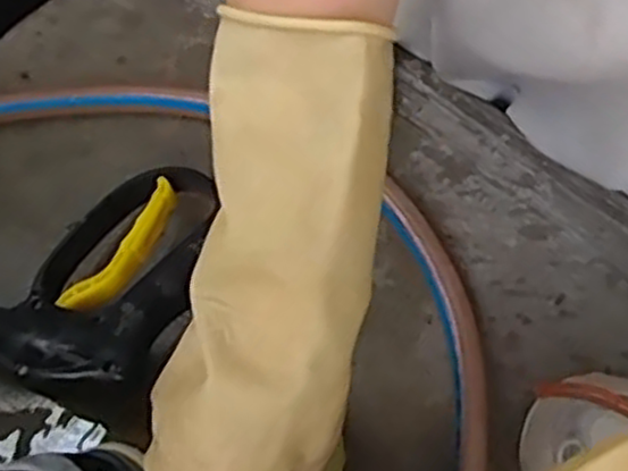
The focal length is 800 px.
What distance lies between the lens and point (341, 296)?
0.325 metres

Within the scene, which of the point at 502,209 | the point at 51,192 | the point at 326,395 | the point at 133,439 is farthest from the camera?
the point at 51,192

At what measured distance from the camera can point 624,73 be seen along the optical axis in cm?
31.2

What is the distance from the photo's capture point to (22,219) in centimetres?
59.3

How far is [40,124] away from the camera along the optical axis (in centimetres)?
62.1

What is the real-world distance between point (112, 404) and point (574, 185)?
31.7 centimetres

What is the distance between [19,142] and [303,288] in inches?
15.31

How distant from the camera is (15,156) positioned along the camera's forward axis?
0.616 m

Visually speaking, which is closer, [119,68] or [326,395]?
[326,395]

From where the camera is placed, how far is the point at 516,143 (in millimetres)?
536

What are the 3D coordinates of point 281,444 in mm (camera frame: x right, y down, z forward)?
(-13, 83, 329)

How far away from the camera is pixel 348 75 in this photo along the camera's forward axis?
0.948 ft

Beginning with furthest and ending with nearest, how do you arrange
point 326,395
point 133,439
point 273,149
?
point 133,439
point 326,395
point 273,149

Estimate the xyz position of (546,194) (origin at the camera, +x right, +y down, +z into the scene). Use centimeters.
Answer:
(15.7, -2.8, 52.9)

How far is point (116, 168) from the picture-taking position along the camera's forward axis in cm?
59.3

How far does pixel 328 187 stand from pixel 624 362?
0.280m

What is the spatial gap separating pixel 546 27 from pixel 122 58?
1.344ft

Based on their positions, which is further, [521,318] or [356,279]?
[521,318]

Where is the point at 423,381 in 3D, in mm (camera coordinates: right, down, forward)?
(69, 91, 505)

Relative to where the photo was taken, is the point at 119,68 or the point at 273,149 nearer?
the point at 273,149

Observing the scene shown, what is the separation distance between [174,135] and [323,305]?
31.3 centimetres

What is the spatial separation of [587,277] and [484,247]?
7.0 cm

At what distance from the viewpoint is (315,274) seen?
1.013ft
